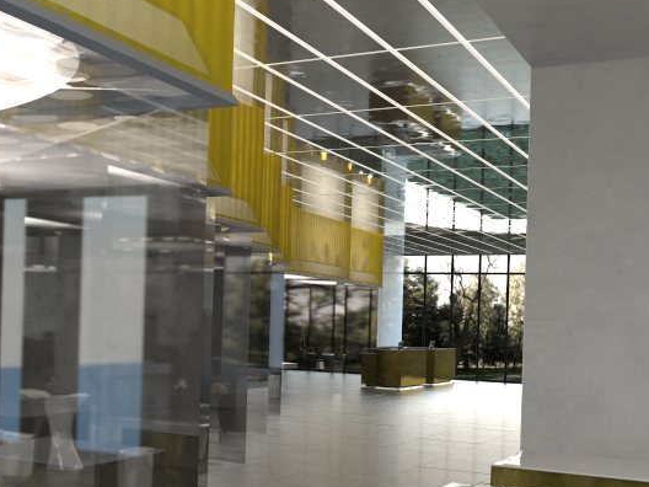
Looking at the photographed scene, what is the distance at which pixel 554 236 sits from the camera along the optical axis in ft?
43.2

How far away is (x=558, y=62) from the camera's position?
13141mm

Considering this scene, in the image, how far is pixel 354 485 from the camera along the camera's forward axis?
1612cm

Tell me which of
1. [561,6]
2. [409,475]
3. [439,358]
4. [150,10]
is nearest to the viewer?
[150,10]

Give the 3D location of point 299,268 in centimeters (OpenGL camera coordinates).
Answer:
(-80, -77, -3333)

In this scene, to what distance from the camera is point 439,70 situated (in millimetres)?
15735

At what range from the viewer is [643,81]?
1303 centimetres

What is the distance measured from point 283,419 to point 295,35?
569 inches

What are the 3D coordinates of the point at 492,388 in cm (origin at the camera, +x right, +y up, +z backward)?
(657, -604, -4707)

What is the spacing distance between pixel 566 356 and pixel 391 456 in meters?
7.61

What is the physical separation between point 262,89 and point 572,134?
5041mm

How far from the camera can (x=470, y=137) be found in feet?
69.4

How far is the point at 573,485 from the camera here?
989 centimetres

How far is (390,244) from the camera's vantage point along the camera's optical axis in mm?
47461

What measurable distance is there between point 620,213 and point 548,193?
0.75 meters

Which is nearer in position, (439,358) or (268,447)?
(268,447)

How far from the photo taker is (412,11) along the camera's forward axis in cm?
1280

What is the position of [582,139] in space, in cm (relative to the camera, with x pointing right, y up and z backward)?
(272, 113, -1318)

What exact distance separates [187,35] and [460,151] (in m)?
16.3

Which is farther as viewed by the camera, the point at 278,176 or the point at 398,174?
the point at 398,174

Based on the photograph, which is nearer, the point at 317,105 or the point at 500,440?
the point at 317,105

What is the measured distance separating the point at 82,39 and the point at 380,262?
36.9 metres

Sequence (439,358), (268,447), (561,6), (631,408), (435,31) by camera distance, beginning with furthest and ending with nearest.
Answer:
(439,358), (268,447), (435,31), (631,408), (561,6)
